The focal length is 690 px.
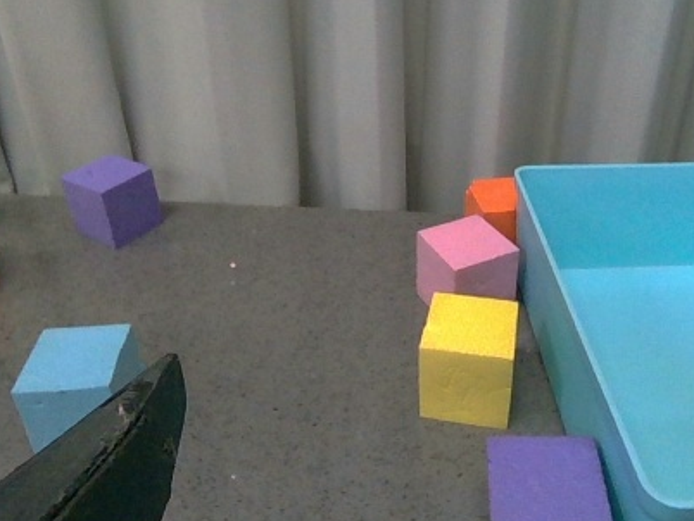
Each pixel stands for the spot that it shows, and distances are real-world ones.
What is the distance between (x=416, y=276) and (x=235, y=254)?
0.178 m

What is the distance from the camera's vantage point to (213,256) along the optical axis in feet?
2.112

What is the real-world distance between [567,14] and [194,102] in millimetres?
374

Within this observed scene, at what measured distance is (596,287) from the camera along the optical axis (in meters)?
0.572

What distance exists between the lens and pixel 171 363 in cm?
9.8

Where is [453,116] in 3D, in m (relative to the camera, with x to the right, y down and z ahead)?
(0.107, -0.145, 0.681)

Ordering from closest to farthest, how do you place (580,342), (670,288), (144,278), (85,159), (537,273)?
(580,342) < (537,273) < (670,288) < (144,278) < (85,159)

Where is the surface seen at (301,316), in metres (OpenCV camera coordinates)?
(-0.036, 0.045, 0.562)

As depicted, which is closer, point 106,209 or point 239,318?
point 239,318

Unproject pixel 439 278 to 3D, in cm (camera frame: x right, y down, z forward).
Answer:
(7.1, 1.4, 52.7)

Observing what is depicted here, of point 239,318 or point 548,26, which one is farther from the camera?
point 548,26

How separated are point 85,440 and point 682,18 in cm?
65.5

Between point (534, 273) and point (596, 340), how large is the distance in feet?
0.256

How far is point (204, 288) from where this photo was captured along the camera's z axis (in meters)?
0.601

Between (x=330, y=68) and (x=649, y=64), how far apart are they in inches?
11.70

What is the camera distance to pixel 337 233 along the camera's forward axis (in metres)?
0.667

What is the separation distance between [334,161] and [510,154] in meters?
0.181

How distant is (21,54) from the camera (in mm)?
639

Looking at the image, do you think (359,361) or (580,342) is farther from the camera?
(359,361)

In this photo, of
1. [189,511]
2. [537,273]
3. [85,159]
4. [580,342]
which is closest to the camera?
[580,342]

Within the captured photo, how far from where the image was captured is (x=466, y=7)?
24.27 inches

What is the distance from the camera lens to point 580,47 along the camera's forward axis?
0.649 meters

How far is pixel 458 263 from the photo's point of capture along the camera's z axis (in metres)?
0.504
